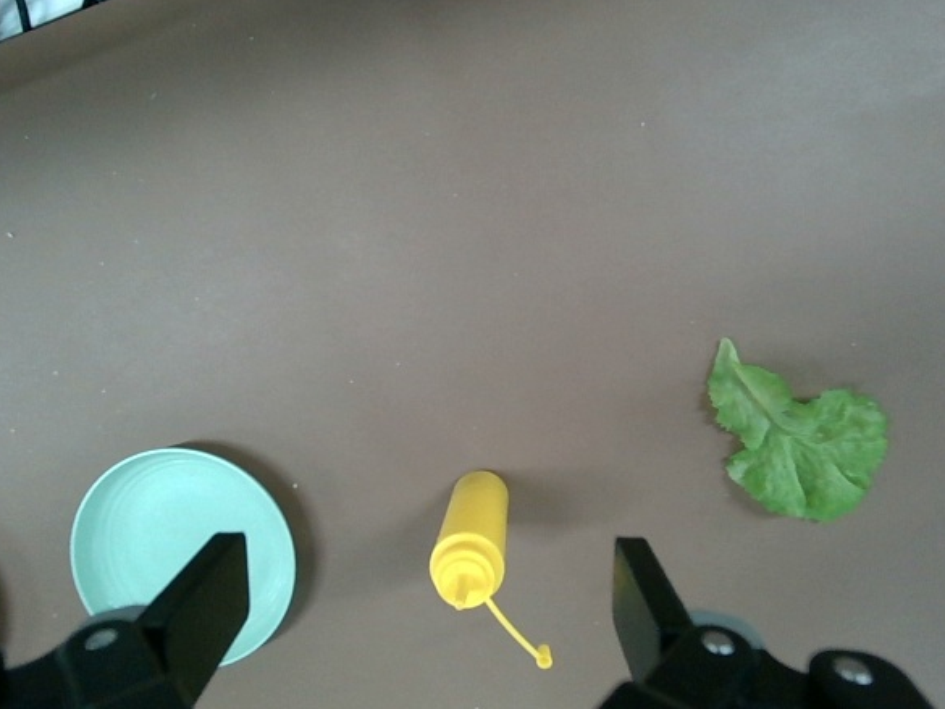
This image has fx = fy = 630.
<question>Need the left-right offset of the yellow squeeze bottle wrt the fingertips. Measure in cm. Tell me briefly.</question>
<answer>0.7 centimeters right, approximately.</answer>
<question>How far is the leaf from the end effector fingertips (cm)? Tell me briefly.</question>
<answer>My estimate: 43.8 centimeters.</answer>
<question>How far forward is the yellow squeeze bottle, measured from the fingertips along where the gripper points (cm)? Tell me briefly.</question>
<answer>Something like 20.9 centimeters.</answer>
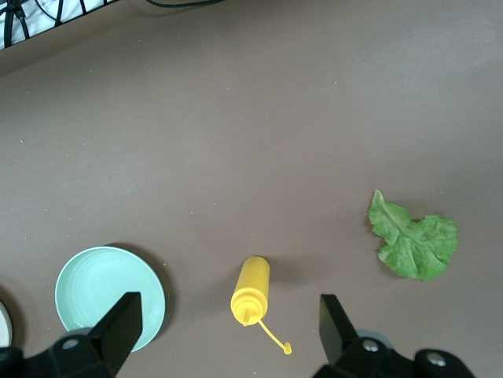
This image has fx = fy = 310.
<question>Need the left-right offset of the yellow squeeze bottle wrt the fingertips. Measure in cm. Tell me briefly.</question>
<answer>0.7 centimeters right, approximately.</answer>
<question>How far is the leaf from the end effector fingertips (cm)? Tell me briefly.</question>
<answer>My estimate: 42.9 centimeters.</answer>
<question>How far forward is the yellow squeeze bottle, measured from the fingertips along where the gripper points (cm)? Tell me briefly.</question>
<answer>Something like 20.1 centimeters.</answer>
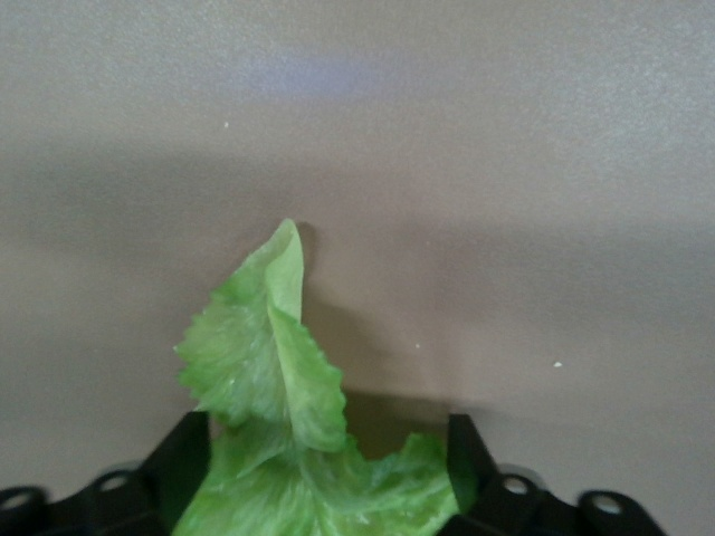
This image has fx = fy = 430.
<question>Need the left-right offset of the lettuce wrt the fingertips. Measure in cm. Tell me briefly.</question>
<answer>1.3 centimeters left, approximately.</answer>
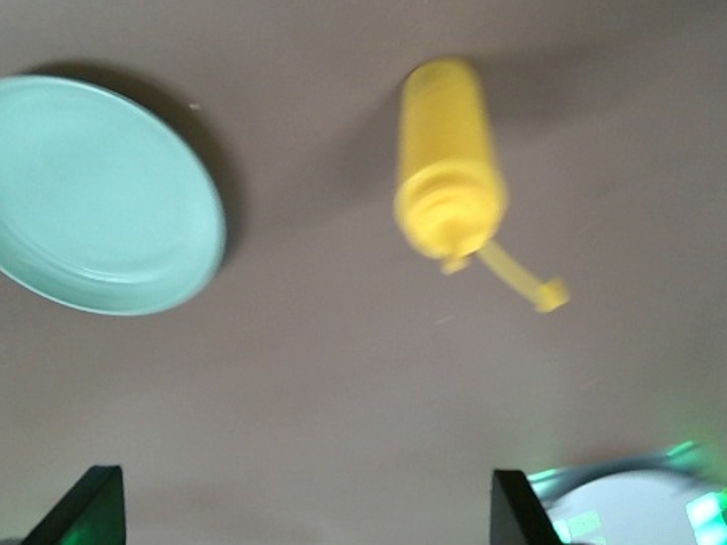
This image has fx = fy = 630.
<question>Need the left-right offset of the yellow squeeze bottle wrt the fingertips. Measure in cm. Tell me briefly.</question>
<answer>5.3 centimeters right, approximately.</answer>
